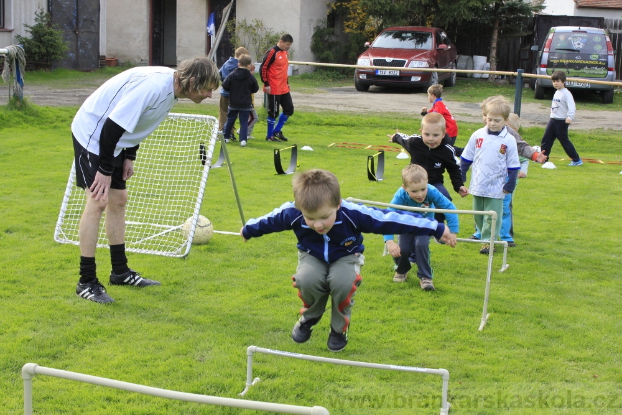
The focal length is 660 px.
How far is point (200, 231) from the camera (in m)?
6.605
